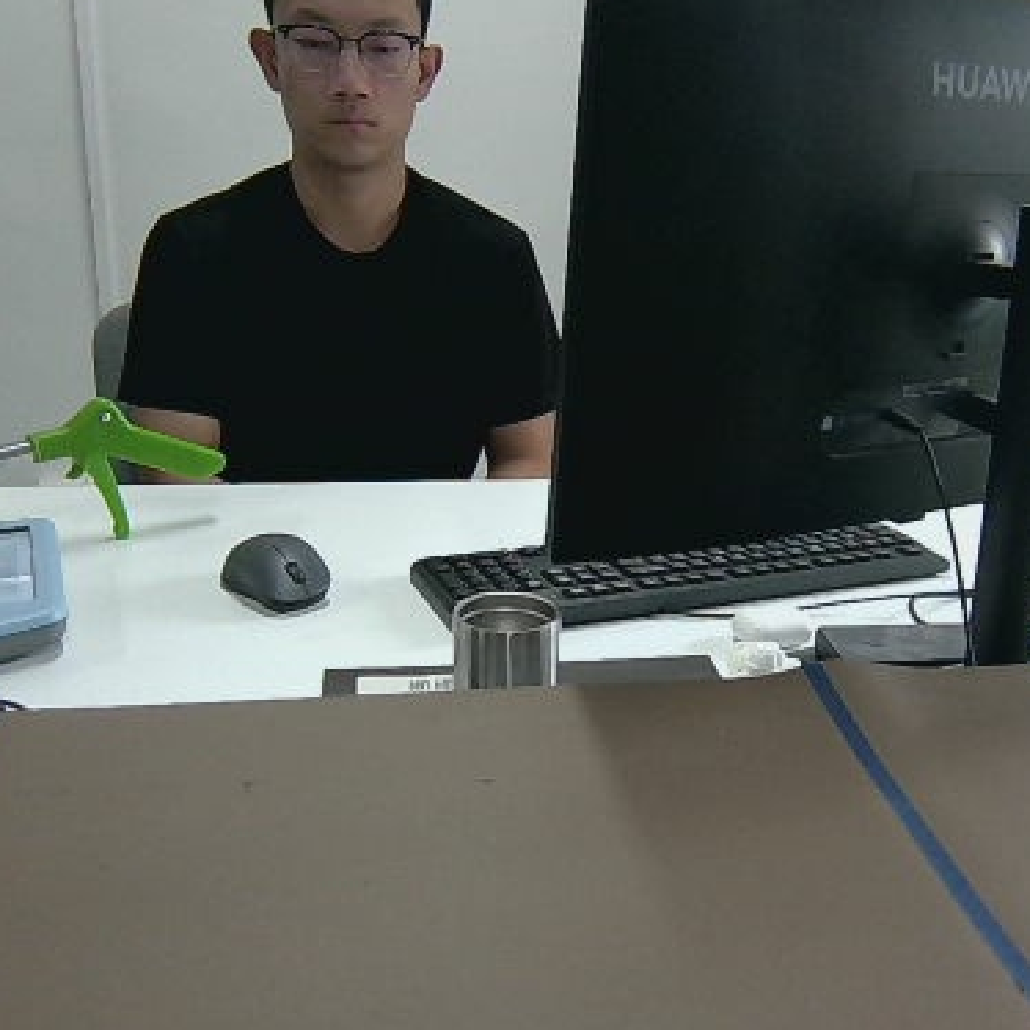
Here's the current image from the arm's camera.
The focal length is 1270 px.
**Question:** how far is the black monitor near (808, 152) from the keyboard near (868, 552) in real life
A rough figure will do. Don't use digits.
**Answer:** forty-nine centimetres

**Question:** Could a parallel gripper set to 21 centimetres close around the mouse near (276, 571)? Write 1 for yes and 0 for no.
**Answer:** 1

**Question:** Quick one: depth of the keyboard near (868, 552)? A rough figure will do. Don't use digits.
**Answer:** one hundred eleven centimetres

